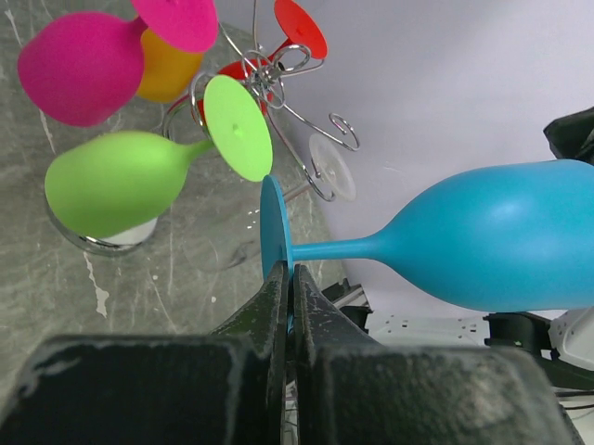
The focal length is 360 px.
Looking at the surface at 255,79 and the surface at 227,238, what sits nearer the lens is the surface at 255,79.
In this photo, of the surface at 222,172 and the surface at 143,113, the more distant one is the surface at 222,172.
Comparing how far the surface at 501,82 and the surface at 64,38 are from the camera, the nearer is the surface at 64,38.
